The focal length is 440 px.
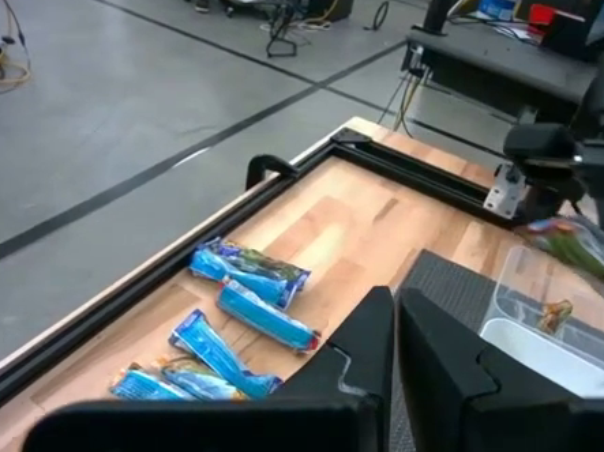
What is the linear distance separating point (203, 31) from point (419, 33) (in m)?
3.06

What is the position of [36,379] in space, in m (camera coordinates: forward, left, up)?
(0.420, 0.235, -0.137)

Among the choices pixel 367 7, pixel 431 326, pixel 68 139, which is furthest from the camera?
pixel 367 7

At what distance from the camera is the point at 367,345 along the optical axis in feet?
0.24

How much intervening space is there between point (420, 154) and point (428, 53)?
309 millimetres

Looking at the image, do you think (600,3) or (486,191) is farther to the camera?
(600,3)

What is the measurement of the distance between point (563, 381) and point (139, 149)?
7.214ft

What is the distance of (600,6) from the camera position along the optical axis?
965 mm

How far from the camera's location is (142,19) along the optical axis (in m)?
3.69

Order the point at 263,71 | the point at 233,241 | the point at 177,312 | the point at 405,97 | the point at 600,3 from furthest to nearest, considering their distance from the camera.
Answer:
1. the point at 263,71
2. the point at 405,97
3. the point at 600,3
4. the point at 233,241
5. the point at 177,312

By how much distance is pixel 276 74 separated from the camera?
3191 mm

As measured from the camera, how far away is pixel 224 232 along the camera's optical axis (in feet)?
1.95

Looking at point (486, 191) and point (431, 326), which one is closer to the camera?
point (431, 326)

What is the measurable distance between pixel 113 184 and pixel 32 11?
2286mm

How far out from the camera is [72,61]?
9.588 feet

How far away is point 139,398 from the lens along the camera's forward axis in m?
0.40

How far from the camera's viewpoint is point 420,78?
3.501 feet

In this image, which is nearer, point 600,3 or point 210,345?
point 210,345

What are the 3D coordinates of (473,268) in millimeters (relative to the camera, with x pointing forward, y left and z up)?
(604, -244, -61)

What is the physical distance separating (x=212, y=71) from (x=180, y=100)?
0.49 metres

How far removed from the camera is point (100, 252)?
1.71 metres

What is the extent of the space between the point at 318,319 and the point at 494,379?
456mm

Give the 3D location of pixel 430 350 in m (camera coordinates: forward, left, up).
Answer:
(0.071, -0.021, -0.021)
